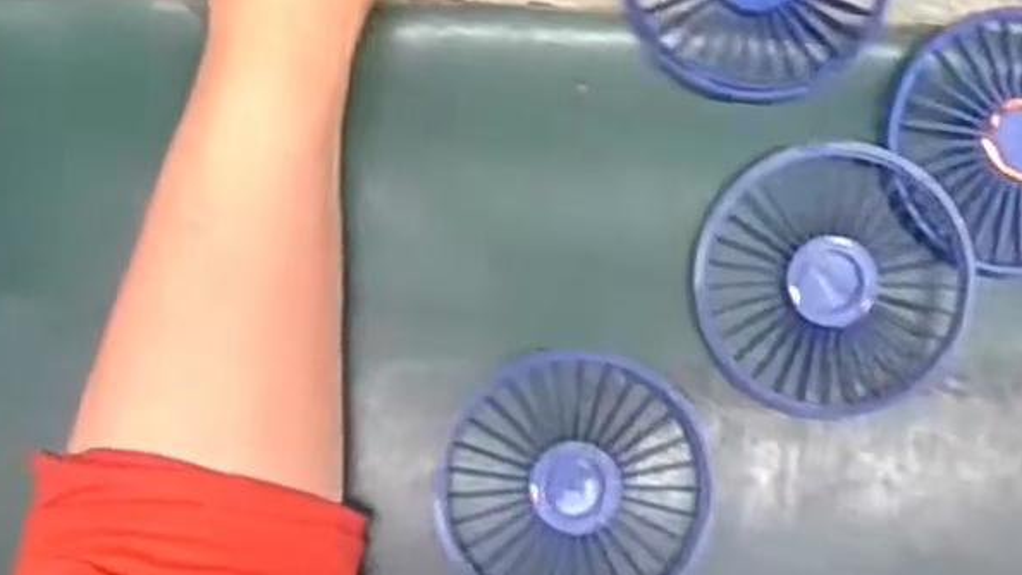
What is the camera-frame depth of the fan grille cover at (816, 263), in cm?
41.0
